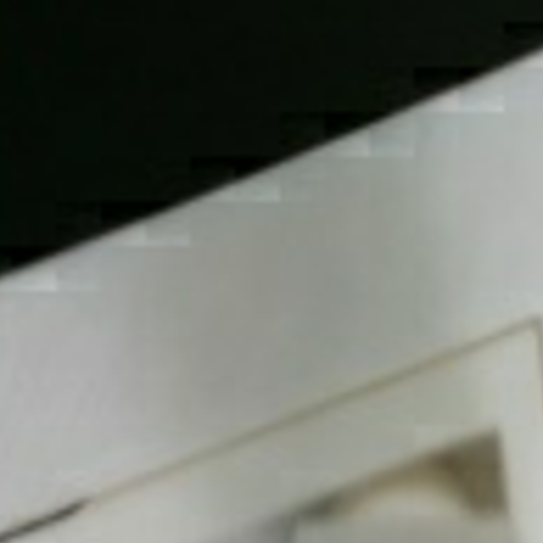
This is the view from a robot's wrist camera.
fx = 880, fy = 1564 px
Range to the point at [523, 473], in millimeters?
121 mm

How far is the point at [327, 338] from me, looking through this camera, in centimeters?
12.4 cm

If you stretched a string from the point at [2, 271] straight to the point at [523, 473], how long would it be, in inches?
3.6 in

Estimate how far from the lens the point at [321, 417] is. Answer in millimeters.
126 mm

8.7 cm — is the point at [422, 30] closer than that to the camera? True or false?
false

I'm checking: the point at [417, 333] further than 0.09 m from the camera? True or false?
true

